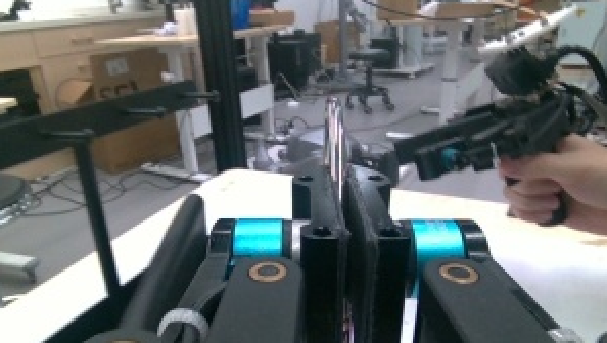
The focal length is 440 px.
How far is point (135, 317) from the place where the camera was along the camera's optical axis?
0.793ft

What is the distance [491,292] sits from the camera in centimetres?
6.8

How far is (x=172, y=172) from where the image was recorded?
2365mm

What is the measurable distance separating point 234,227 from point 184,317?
28 mm

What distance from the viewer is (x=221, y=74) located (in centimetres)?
135.4

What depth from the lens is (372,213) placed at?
0.090 m

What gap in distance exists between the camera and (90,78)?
2.382 meters

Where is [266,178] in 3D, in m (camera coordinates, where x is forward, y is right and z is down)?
(0.726, -0.060, 0.012)

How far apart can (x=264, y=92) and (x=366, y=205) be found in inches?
104.50

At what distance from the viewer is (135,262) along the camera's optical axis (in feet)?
1.588

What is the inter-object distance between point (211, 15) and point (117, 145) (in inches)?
56.01

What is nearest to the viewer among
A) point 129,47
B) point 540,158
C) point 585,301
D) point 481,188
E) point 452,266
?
point 452,266

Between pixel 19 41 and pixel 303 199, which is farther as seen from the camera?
pixel 19 41

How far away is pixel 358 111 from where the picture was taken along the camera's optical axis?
11.571ft

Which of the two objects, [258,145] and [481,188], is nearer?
[481,188]

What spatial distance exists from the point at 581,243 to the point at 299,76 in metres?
3.625

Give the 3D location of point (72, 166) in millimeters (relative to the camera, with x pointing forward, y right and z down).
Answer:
(2609, -1373, -29)
